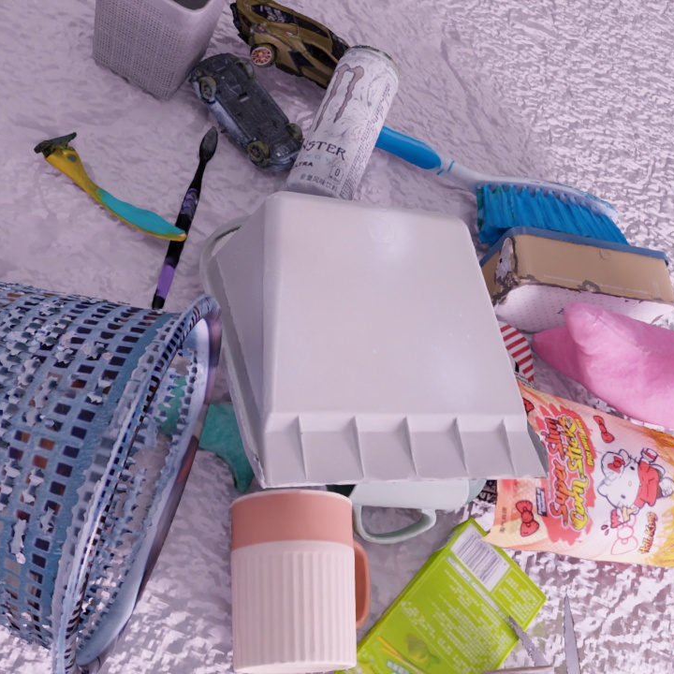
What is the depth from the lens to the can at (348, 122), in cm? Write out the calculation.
Opposite edges: (380, 50), (317, 195)
Actual size across the line of sight ≈ 13.7 cm
Size in the image = √((380 - 317)² + (195 - 50)²) = 158 px
Focal length ≈ 860 px
Distance = focal length × actual size / size in the image = 860 × 13.7 / 158 = 74.6 cm
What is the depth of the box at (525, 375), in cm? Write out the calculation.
Opposite edges: (510, 324), (489, 491)
Actual size across the line of sight ≈ 13.9 cm
Size in the image = √((510 - 489)² + (491 - 324)²) = 168 px
Distance = focal length × actual size / size in the image = 860 × 13.9 / 168 = 71.2 cm
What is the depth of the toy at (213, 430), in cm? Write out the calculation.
Opposite edges: (161, 406), (253, 478)
Actual size across the line of sight ≈ 8.5 cm
Size in the image = √((253 - 161)² + (478 - 406)²) = 117 px
Distance = focal length × actual size / size in the image = 860 × 8.5 / 117 = 62.5 cm
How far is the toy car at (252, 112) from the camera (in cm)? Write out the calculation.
Opposite edges: (205, 58), (290, 168)
Actual size across the line of sight ≈ 12.3 cm
Size in the image = √((290 - 205)² + (168 - 58)²) = 139 px
Distance = focal length × actual size / size in the image = 860 × 12.3 / 139 = 76.1 cm
